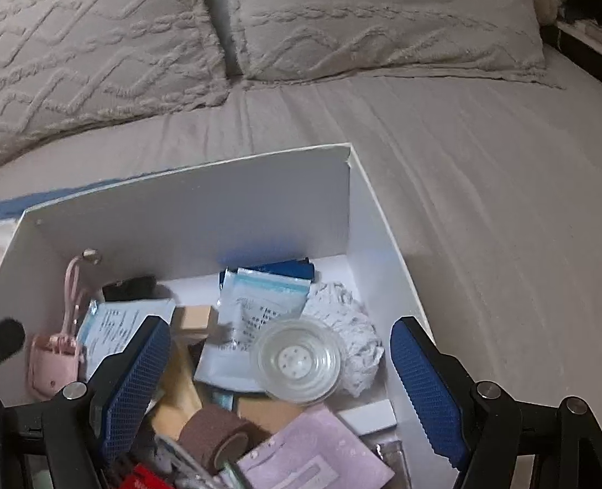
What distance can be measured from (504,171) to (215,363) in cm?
39.0

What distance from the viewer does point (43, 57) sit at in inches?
16.85

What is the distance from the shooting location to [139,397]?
0.077 m

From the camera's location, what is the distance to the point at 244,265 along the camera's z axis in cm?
28.9

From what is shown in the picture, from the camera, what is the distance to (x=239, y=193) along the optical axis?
0.233 m

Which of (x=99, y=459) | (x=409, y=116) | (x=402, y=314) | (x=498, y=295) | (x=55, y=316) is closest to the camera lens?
(x=99, y=459)

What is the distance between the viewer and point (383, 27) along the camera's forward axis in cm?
50.0

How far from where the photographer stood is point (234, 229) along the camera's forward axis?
0.845 feet

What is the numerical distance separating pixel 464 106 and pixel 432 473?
0.516 m

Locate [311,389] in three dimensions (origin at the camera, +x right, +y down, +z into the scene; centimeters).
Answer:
(0.7, 8.4, 18.6)

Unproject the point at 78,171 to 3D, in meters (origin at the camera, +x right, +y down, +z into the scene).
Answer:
(-0.362, -0.118, 0.464)

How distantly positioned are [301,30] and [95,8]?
1.231 ft

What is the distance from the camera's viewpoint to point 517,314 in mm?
252

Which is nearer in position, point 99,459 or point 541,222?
point 99,459

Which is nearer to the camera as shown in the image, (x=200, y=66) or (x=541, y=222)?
(x=541, y=222)

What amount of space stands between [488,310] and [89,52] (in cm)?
69.6

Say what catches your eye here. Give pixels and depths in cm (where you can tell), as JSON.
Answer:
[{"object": "brown tape roll", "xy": [213, 437], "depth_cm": 16.2}, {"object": "clear plastic lid", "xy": [299, 362]}]

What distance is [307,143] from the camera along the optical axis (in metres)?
0.433
